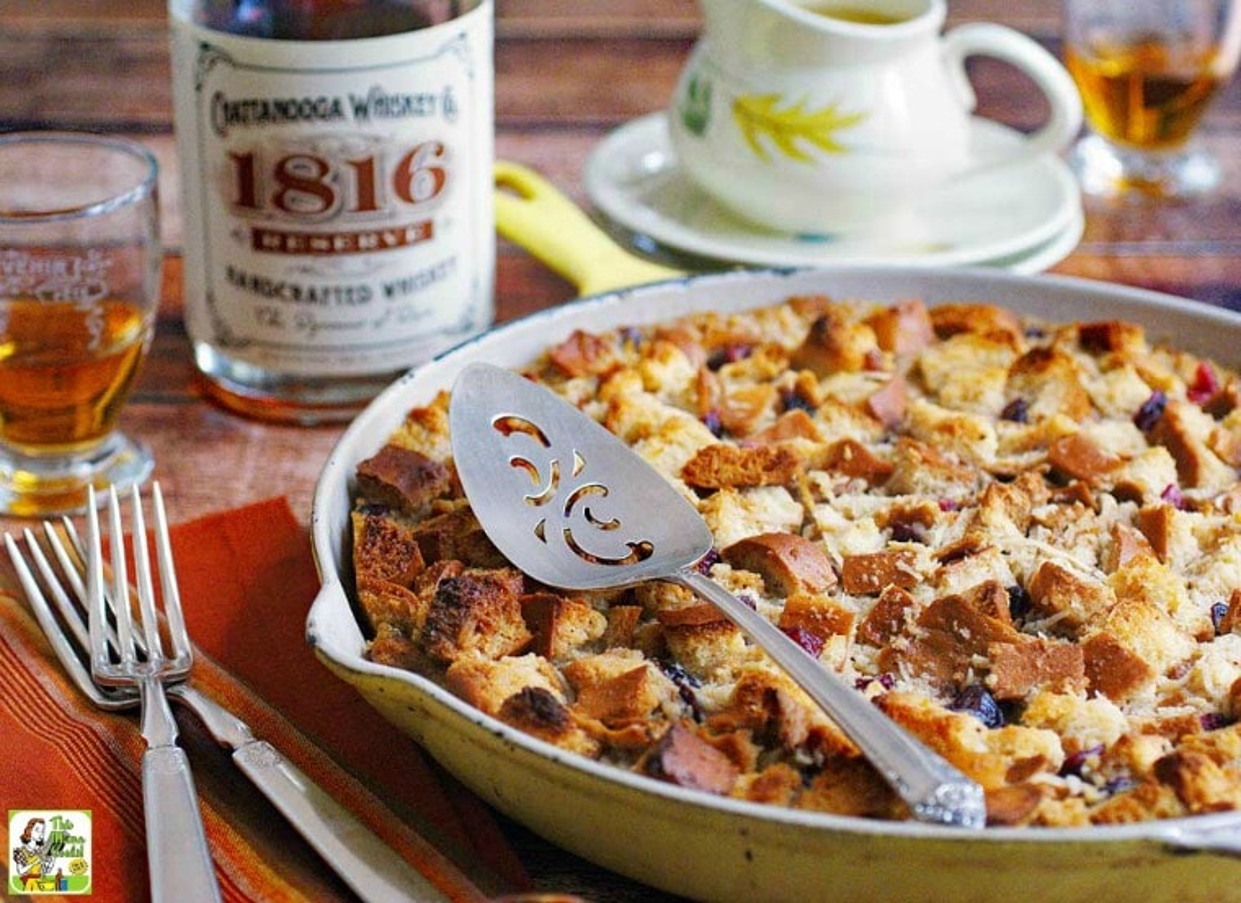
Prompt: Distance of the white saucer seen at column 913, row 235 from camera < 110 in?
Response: yes

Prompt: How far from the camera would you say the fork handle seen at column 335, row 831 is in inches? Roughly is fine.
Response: approximately 28 in

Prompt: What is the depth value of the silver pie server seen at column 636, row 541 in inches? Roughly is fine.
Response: approximately 30 in

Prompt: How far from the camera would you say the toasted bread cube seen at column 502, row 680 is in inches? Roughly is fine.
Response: approximately 28 in

